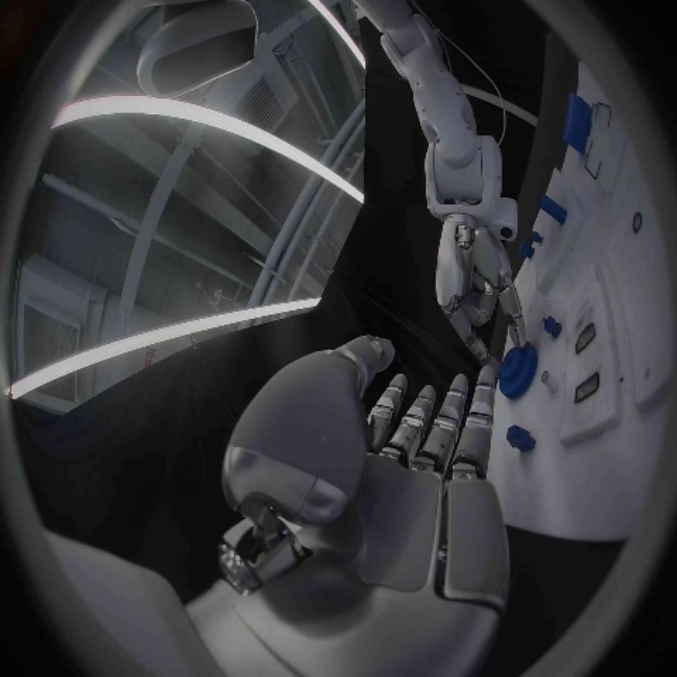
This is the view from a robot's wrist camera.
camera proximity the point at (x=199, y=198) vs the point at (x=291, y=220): The point at (x=199, y=198)
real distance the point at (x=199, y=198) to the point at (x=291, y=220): 1.15 metres
